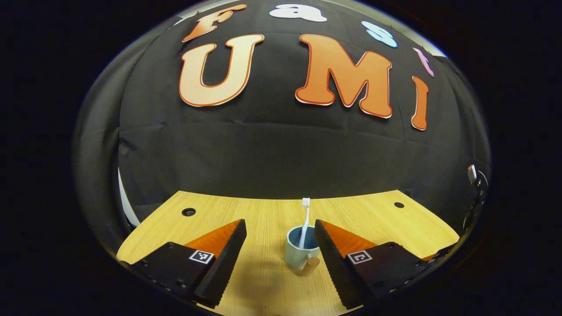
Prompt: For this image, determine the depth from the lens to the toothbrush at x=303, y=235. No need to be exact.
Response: 10 inches or so.

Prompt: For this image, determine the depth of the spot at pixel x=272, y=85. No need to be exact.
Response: 14 inches or so.

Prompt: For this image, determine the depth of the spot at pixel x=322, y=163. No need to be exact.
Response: 19 inches or so.

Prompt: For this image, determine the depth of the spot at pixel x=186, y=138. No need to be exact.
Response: 17 inches or so.

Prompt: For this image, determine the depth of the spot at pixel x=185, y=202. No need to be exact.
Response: 18 inches or so.

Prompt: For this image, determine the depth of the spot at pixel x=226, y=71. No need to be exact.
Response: 13 inches or so.

